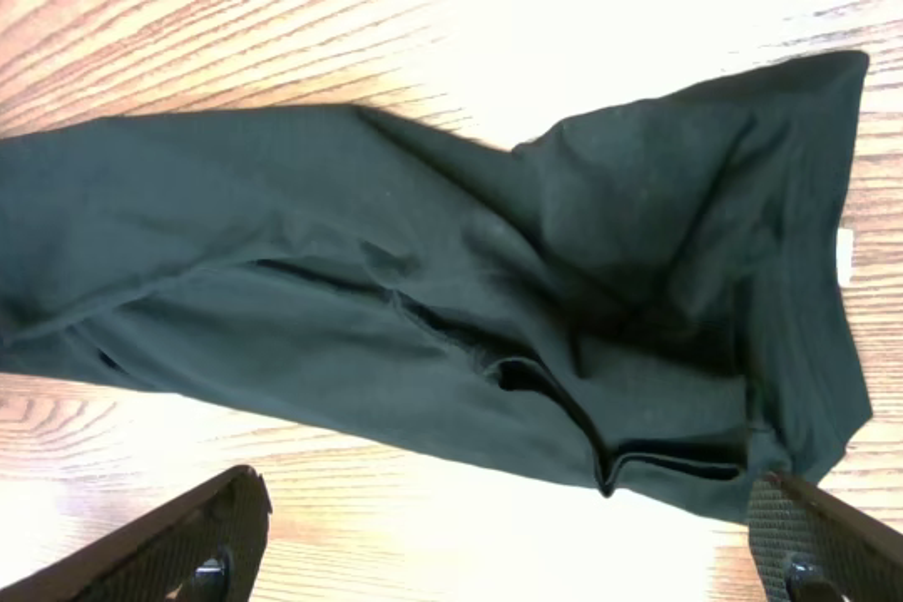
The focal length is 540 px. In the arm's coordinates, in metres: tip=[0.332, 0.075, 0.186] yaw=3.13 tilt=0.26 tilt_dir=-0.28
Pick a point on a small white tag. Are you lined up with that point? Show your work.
Small white tag: pixel (843, 241)
Going straight down, the gripper lands at: (604, 239)
Error right in the image ≈ 0.106 m
Error up in the image ≈ 0.005 m
Image right, in the arm's axes = (cos(yaw), sin(yaw)) = (cos(3.13), sin(3.13)) = (-1.000, 0.012)
Image up, in the arm's axes = (-sin(yaw), cos(yaw)) = (-0.012, -1.000)
Move = error right * image right + error up * image up = 0.106 * (-1.000, 0.012) + 0.005 * (-0.012, -1.000) = (-0.106, -0.004) m
Goal = tip + move = (0.332, 0.075) + (-0.106, -0.004) = (0.226, 0.071) m
Length of the move = sqrt((-0.106)^2 + (-0.004)^2) = 0.106 m
Lined up (within 0.02 m)? 0.106 >= 0.02, so no
